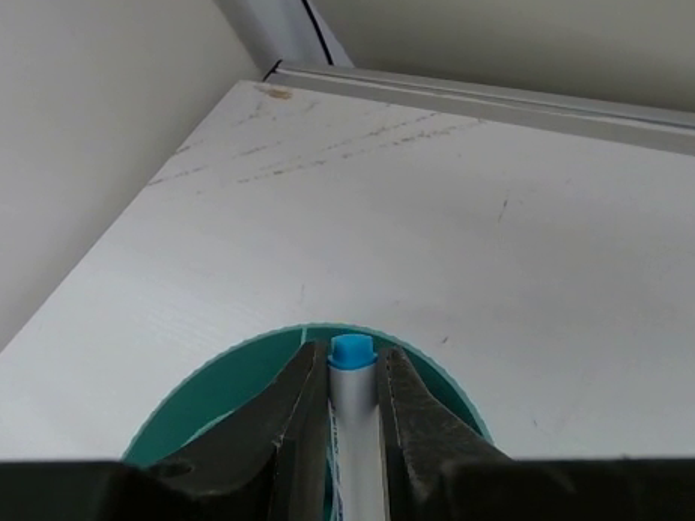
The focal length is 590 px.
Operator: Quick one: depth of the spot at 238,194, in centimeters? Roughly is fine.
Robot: 44
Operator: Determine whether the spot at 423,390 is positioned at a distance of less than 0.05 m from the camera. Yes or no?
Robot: No.
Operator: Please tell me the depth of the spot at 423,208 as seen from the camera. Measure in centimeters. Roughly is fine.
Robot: 37
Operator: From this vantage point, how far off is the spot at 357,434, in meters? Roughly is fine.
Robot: 0.14
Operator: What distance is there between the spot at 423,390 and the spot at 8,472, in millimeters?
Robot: 82
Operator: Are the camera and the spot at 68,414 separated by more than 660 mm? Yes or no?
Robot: No.
